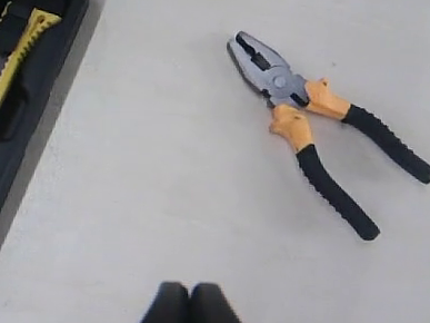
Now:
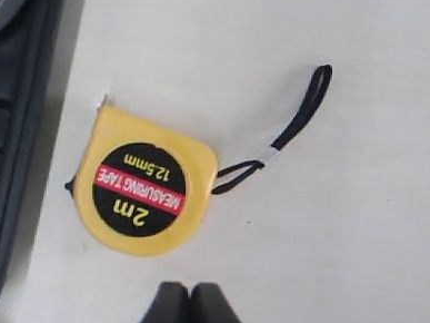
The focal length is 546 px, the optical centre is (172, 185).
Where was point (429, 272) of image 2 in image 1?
[409, 19]
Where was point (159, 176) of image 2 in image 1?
out of view
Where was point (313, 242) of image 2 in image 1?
out of view
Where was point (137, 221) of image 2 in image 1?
out of view
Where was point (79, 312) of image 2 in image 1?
out of view
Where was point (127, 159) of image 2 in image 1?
out of view
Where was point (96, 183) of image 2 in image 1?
out of view
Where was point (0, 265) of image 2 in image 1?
out of view
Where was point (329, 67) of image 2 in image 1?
out of view
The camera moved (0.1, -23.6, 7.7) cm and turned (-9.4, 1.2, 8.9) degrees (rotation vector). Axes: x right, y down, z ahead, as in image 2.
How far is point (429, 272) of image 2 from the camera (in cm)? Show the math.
Match in image 1: (409, 19)
Lens distortion: small
With the camera's turn undone = (409, 19) rotated by (9.4, -1.2, -8.9) degrees = (375, -120)
Shift in y = -120 - 272 = -392 px
Pixels from centre = -120 - 185 = -305 px
Depth = (focal length · move down - pixels from centre · move ahead) / shift = (546 · (-23.6) - (-305) · 7.7) / (-392) = (-12885.6 - (-2348.5)) / (-392) = -10537.1 / (-392) = 26.9 cm
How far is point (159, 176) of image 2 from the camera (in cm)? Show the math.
Match in image 1: out of view, so can't triangulate
Depth ≈ 23.7 cm
